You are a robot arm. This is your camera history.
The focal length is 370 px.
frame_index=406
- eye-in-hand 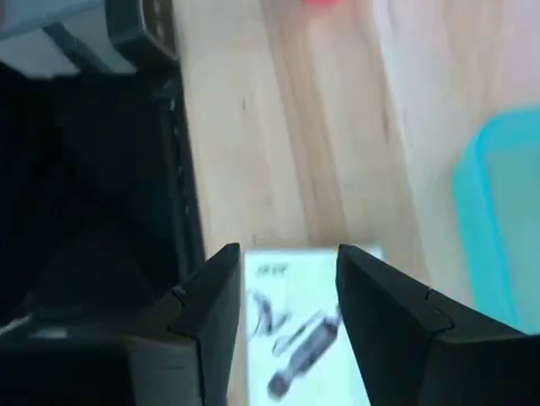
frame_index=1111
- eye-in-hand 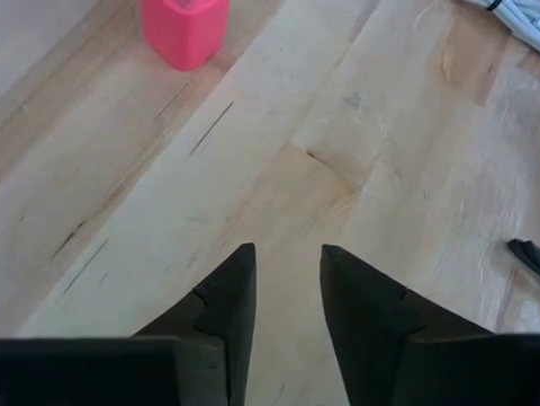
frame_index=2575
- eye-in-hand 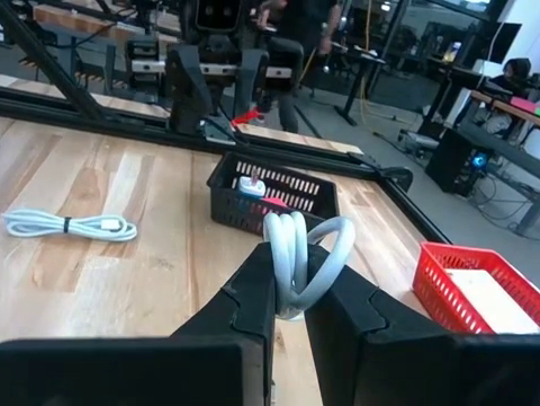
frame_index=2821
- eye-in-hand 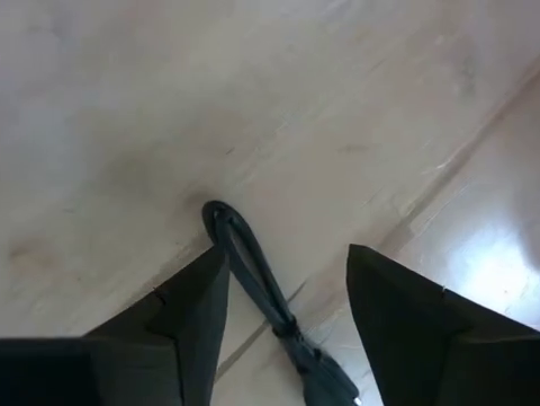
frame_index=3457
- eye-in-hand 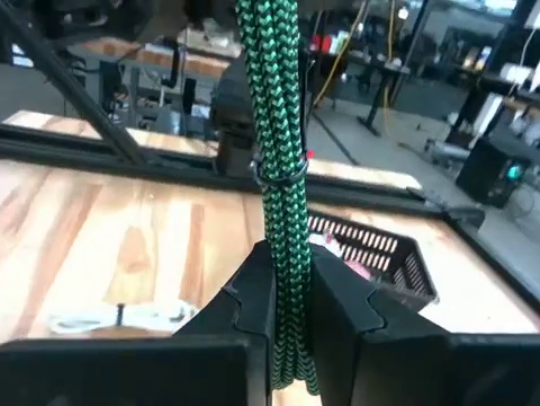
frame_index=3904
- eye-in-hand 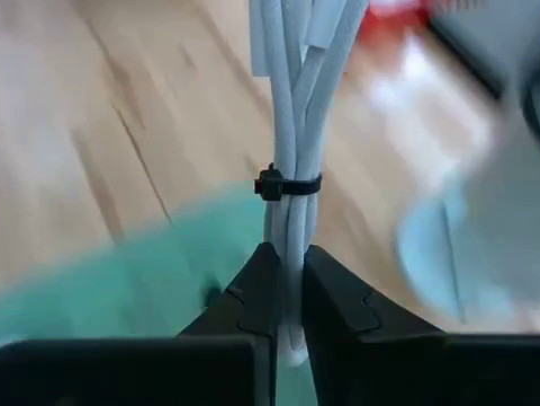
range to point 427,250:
0.32 m
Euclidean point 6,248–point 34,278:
0.03 m
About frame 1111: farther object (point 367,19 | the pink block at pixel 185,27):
point 367,19
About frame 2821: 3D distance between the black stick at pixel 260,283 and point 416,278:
0.06 m
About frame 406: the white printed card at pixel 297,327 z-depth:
0.23 m
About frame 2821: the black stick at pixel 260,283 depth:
0.13 m
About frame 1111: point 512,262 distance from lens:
0.19 m
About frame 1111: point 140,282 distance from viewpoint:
0.15 m
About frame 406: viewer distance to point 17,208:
0.29 m
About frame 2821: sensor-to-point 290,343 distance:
0.14 m
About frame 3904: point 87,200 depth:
0.29 m
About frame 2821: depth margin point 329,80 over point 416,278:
0.05 m
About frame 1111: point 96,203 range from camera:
0.15 m
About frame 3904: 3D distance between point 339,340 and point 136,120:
0.32 m
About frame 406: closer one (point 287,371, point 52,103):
point 287,371
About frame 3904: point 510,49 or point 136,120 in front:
point 136,120
